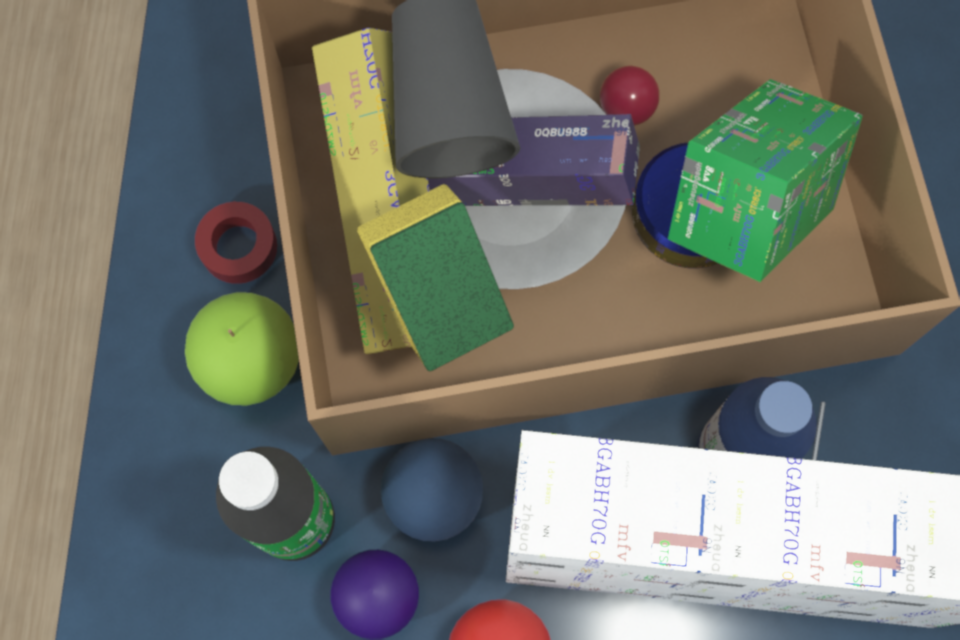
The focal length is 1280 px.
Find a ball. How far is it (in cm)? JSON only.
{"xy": [630, 93], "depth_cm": 89.8}
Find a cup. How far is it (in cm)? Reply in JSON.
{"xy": [447, 92], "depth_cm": 77.4}
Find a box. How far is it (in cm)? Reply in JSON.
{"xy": [763, 178], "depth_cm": 75.4}
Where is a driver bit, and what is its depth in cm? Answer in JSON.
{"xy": [818, 431], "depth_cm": 87.5}
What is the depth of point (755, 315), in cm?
89.8
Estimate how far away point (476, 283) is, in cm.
76.6
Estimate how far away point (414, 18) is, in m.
0.794
